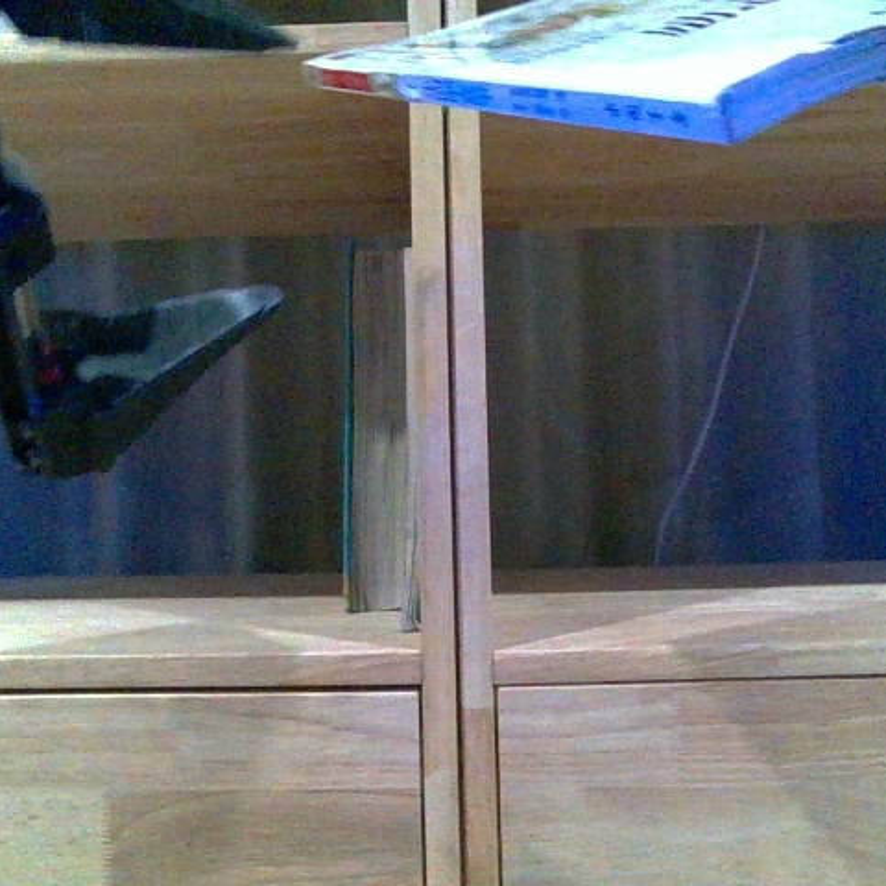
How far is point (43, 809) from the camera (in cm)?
39.5
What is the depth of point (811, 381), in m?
0.850
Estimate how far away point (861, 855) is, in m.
0.392
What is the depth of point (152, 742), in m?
0.399
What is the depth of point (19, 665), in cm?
39.3
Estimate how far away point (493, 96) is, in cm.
18.9
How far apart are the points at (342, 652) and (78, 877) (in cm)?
18.3
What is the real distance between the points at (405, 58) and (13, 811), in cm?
42.5
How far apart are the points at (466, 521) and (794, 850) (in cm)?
26.0
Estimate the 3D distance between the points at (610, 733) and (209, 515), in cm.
58.0
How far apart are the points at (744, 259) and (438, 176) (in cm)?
43.8
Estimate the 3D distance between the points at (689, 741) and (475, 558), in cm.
15.0
